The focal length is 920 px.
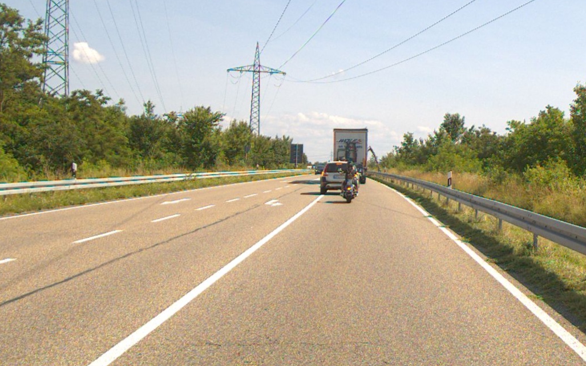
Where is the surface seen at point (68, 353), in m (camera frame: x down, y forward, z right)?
(1.24, 7.28, -1.70)

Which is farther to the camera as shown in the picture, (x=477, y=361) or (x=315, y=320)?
(x=315, y=320)

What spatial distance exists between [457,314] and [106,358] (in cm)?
341

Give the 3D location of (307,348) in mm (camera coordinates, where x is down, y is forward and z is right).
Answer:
(1284, 7533, 119)

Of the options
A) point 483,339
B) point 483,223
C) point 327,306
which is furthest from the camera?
point 483,223

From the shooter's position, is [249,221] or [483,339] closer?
[483,339]

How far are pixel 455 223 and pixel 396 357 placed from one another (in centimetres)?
1537

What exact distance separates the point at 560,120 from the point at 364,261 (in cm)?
3374

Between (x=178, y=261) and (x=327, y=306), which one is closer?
(x=327, y=306)

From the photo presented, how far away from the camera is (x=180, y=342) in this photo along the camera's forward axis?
25.4 ft

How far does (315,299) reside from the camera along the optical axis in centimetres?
1015

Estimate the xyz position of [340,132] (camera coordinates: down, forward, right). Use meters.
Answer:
(-3.62, 69.56, 3.60)

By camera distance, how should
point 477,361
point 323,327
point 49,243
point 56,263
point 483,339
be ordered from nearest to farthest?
point 477,361 → point 483,339 → point 323,327 → point 56,263 → point 49,243

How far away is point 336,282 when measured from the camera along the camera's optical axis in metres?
11.5

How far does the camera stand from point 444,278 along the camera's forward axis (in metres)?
11.8

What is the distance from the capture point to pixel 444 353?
23.5ft

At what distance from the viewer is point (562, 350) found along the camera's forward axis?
7317 mm

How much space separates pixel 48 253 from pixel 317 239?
5.15 metres

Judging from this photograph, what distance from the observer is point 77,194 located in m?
32.2

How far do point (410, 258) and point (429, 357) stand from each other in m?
7.28

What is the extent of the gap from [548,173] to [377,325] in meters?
26.3

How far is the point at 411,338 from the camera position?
7847 mm

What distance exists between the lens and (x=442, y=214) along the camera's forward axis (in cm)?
2589
